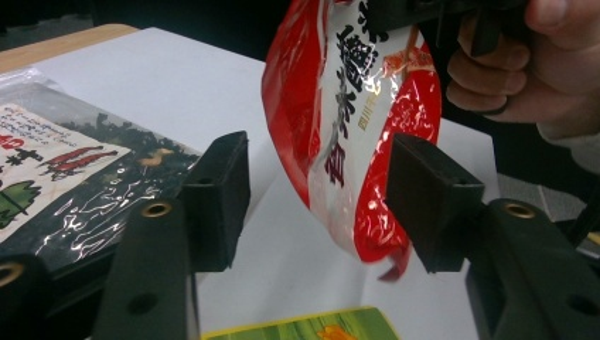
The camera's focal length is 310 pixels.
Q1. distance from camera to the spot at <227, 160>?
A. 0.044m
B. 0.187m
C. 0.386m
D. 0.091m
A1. D.

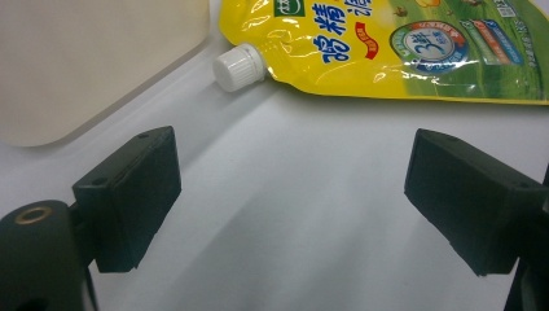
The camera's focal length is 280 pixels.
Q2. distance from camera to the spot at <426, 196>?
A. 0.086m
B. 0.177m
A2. A.

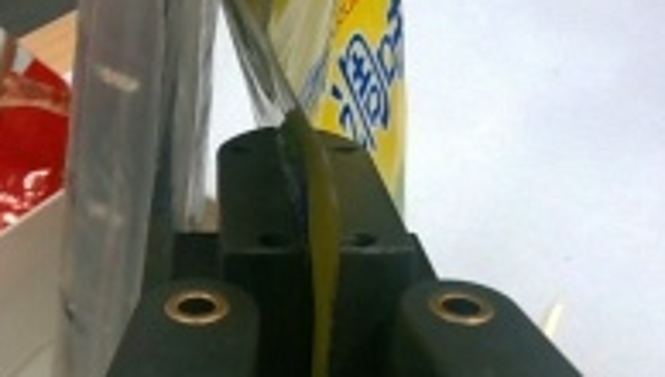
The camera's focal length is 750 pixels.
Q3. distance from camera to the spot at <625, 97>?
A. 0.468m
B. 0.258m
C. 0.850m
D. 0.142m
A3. A.

